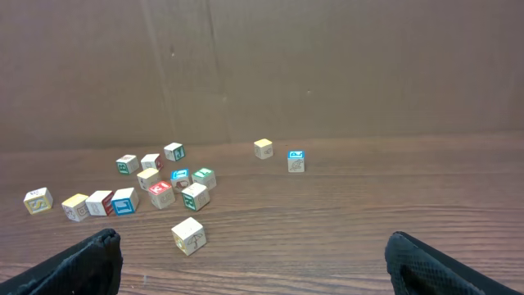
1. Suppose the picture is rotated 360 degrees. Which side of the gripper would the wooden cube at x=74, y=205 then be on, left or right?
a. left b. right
a
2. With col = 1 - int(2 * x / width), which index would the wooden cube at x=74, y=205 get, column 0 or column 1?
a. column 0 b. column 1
b
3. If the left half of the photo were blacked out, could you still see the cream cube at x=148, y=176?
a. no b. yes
a
